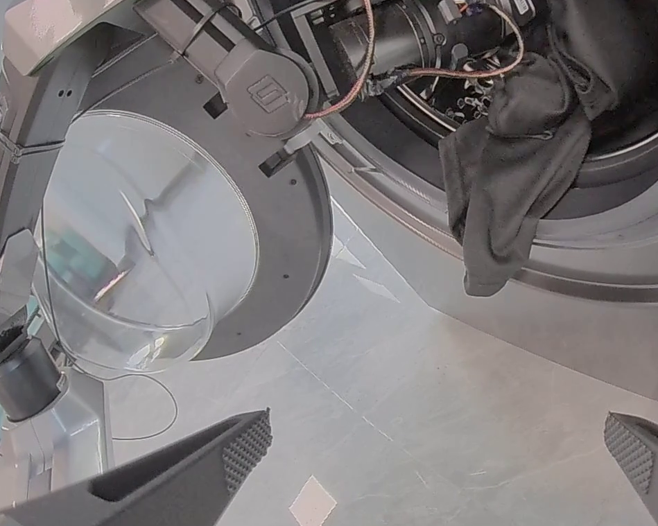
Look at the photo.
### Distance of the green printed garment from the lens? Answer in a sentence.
I can't tell, because I don't see any green printed garment.

